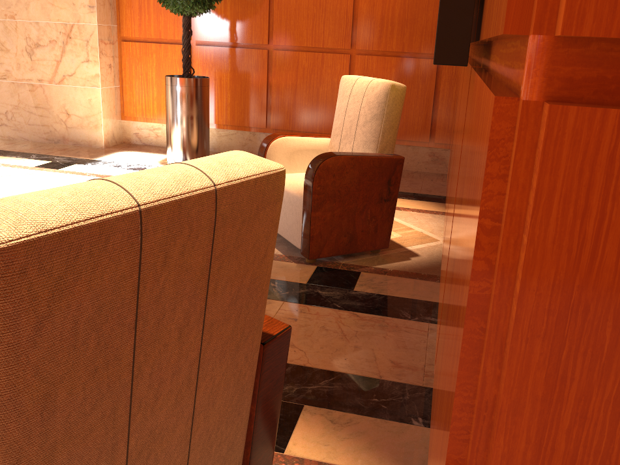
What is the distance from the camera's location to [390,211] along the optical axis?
322cm

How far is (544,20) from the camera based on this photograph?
1.43ft

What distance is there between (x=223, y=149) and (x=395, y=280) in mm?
3411

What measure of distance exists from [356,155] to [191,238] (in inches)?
87.8

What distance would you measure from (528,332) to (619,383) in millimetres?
84

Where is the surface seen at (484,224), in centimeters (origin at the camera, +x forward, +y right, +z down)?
(51, 16, -1)

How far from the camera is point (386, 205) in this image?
3.19m

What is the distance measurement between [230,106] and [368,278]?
3309mm

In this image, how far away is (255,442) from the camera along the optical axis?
50.0 inches

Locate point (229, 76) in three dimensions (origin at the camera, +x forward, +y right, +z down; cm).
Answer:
(563, -79, -153)

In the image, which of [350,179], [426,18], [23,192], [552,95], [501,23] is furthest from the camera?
[426,18]

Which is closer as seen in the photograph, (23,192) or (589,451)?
(589,451)

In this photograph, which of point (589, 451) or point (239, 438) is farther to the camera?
point (239, 438)

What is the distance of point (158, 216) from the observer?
0.78m

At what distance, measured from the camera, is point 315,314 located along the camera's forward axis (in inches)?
101

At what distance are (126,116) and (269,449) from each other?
533 cm

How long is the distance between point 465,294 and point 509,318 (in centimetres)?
7

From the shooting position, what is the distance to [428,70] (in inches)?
204

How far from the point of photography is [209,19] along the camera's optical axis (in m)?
5.50

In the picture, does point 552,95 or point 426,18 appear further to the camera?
point 426,18

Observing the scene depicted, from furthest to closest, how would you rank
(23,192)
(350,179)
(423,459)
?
(23,192)
(350,179)
(423,459)

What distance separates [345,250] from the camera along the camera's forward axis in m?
3.15

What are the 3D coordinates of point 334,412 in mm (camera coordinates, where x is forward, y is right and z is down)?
(1905, 81, 585)
